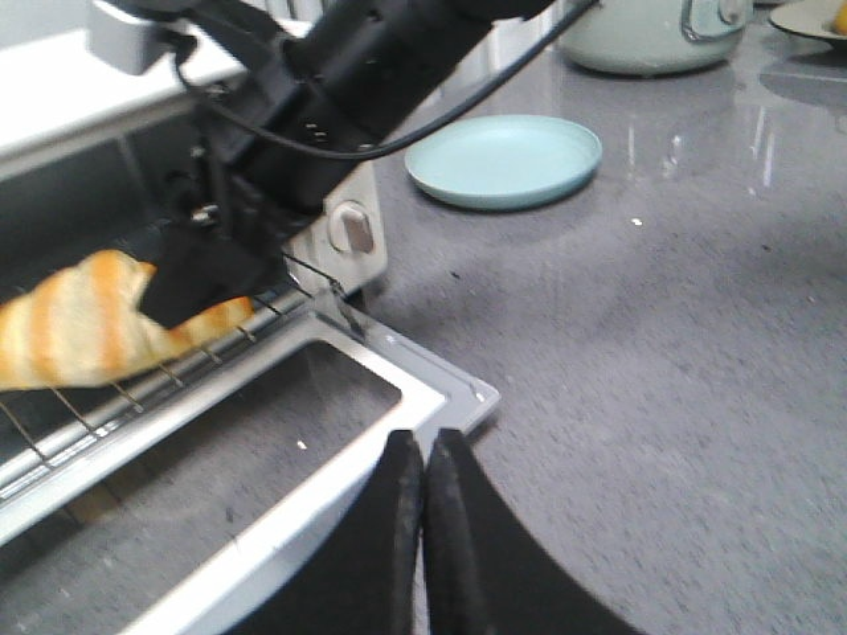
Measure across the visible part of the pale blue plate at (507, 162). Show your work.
True size ~ 19.4 cm
Edges: (405, 162), (598, 162)
Size in the image = 598 - 405 = 193 px
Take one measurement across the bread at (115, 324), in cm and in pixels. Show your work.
True size ~ 6.7 cm
Edges: (88, 259), (136, 372)
Size in the image = sqrt((136 - 88)**2 + (372 - 259)**2) = 123 px
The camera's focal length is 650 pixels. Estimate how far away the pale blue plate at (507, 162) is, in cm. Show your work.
Distance = focal length * true size / size in the image = 650 * 19.4 / 193 = 65.3 cm
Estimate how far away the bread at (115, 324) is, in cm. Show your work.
Distance = focal length * true size / size in the image = 650 * 6.7 / 123 = 35.4 cm
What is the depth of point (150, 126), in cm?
33.1
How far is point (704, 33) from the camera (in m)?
0.801
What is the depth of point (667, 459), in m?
0.351
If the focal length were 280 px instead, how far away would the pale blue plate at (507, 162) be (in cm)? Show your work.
Distance = focal length * true size / size in the image = 280 * 19.4 / 193 = 28.1 cm
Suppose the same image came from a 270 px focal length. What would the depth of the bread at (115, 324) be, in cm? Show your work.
Distance = focal length * true size / size in the image = 270 * 6.7 / 123 = 14.7 cm
